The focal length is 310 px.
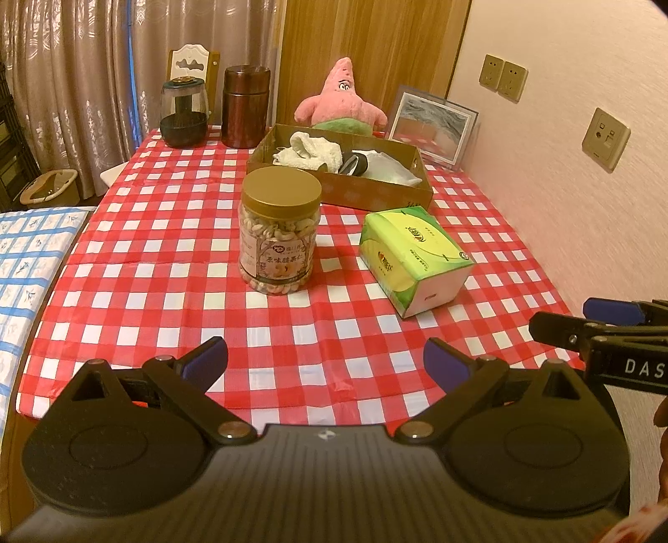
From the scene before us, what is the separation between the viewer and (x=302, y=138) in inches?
21.69

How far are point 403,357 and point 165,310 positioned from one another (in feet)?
0.97

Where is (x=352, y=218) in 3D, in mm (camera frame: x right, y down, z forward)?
(47, -81, 538)

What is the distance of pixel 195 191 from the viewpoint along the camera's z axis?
54.3 centimetres

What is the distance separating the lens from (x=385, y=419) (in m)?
0.29

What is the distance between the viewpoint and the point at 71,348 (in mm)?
277

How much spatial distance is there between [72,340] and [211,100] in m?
1.10

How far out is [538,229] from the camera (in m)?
0.52

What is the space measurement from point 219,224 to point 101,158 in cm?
169.9

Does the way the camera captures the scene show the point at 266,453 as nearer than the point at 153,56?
Yes

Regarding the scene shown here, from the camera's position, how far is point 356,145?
0.68 meters

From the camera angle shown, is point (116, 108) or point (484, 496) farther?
point (116, 108)

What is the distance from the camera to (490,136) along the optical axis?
25.58 inches

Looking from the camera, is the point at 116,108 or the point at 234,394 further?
the point at 116,108

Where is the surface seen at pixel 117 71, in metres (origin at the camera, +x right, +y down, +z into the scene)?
(-1.097, -1.017, 1.120)

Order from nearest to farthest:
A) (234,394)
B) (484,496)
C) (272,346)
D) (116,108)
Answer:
(484,496)
(234,394)
(272,346)
(116,108)

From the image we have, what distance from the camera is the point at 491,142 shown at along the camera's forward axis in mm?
650

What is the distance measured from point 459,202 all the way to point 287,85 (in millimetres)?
535

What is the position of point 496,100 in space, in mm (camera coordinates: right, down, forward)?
(417, -401, 602)

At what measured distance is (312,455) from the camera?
5.3cm

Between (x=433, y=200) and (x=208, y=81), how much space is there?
38.43 inches

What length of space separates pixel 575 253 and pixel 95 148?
7.350 feet

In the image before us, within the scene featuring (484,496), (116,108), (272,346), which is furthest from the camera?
(116,108)
